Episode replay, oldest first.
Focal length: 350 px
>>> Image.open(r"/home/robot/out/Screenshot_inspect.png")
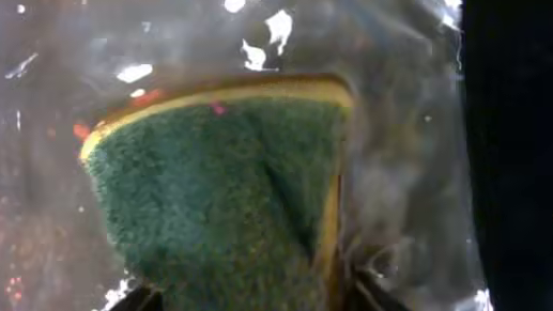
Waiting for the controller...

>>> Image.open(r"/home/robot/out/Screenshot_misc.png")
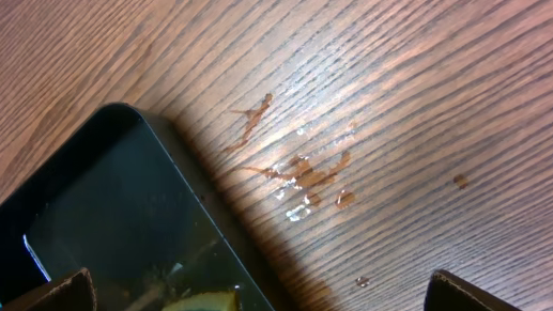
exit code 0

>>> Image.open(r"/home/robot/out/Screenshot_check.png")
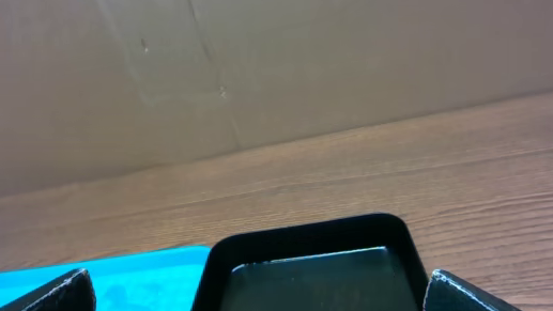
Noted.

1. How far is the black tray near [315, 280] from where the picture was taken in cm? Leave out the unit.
32.6
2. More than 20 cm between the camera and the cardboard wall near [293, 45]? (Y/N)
Y.
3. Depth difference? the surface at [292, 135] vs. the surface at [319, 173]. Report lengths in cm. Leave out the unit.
13.3
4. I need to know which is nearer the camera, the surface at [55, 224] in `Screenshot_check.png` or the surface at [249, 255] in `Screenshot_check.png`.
surface at [249, 255] in `Screenshot_check.png`
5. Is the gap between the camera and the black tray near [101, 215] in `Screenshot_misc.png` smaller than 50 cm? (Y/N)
Y.
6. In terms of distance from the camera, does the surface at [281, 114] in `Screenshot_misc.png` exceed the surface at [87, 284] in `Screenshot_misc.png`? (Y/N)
Y.
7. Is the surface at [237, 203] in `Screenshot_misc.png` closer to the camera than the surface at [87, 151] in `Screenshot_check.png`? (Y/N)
Y.
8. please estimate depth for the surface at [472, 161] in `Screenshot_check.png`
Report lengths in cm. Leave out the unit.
44.7
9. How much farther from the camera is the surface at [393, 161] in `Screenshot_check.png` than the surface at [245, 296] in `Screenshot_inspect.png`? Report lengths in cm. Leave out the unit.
41.3
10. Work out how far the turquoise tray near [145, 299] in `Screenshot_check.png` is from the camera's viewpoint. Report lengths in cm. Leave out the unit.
35.6
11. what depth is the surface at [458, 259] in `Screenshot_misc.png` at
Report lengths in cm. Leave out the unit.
20.8
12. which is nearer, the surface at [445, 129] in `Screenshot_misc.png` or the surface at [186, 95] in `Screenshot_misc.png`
surface at [445, 129] in `Screenshot_misc.png`
